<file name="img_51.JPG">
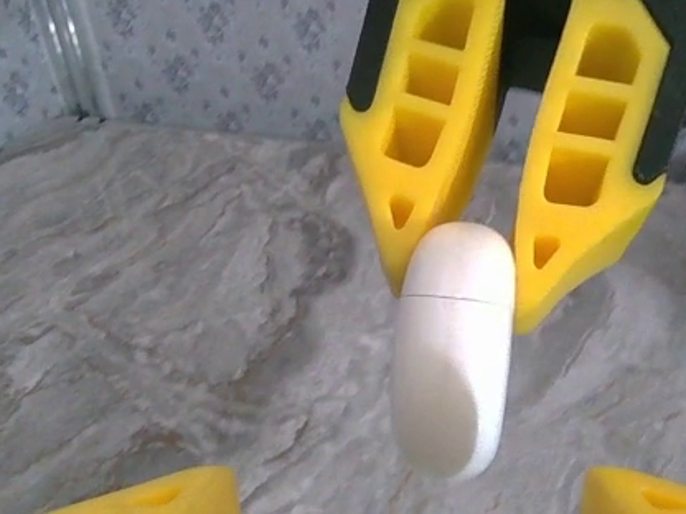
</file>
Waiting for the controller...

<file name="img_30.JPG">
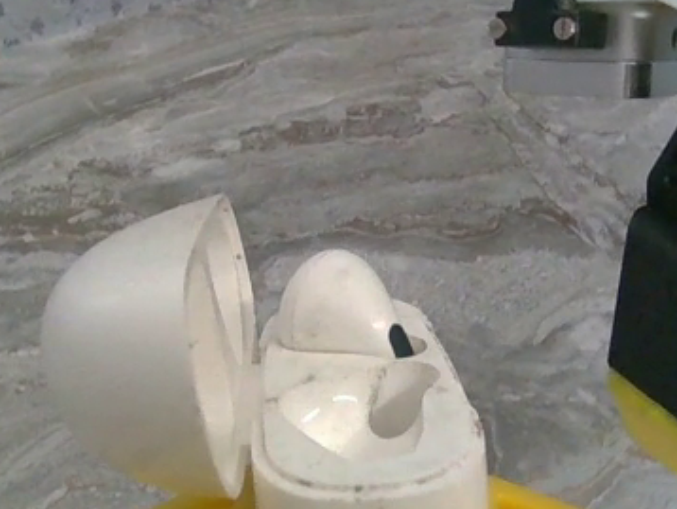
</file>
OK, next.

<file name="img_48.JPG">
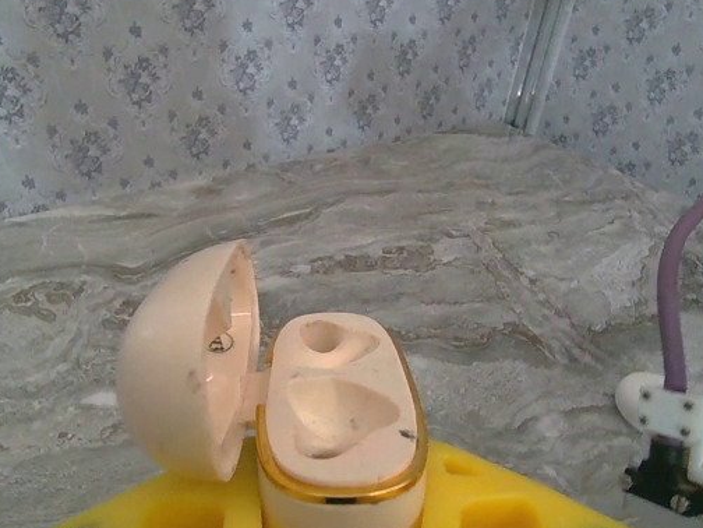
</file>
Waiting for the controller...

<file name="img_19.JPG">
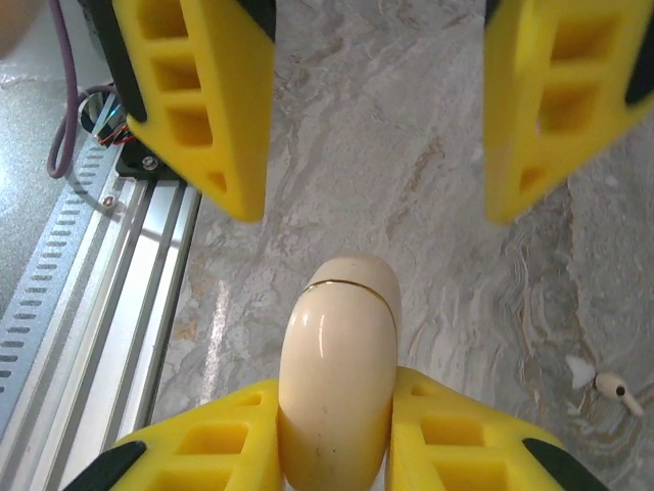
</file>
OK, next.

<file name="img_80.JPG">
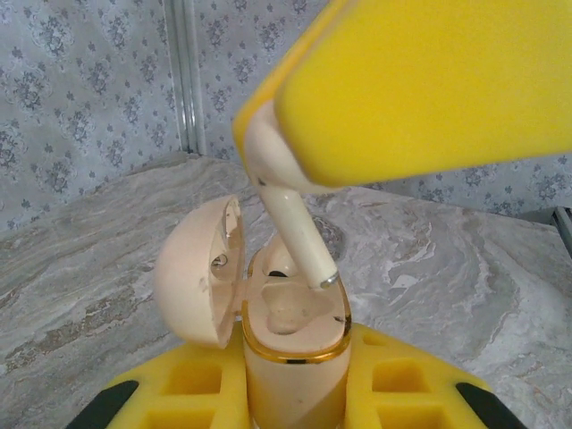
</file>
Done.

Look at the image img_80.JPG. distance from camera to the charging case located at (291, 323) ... 0.070 m
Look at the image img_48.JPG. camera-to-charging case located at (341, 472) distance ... 0.062 m
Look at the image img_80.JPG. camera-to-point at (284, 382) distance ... 0.062 m
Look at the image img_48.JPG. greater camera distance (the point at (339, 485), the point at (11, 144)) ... the point at (11, 144)
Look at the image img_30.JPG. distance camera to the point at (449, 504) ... 0.057 m
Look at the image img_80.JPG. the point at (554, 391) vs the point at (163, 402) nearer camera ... the point at (163, 402)
